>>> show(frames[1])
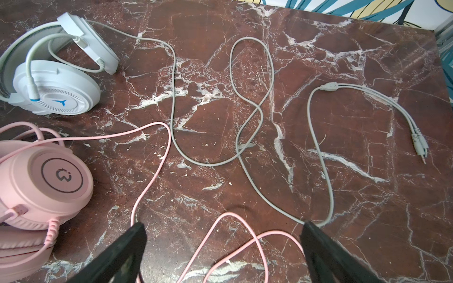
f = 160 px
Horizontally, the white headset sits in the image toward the left.
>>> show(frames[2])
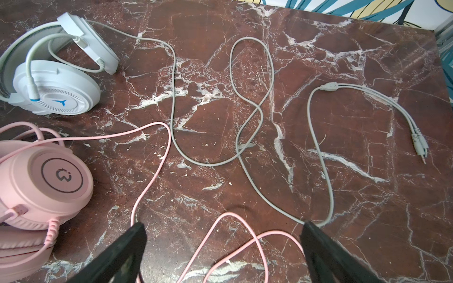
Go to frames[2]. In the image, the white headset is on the left.
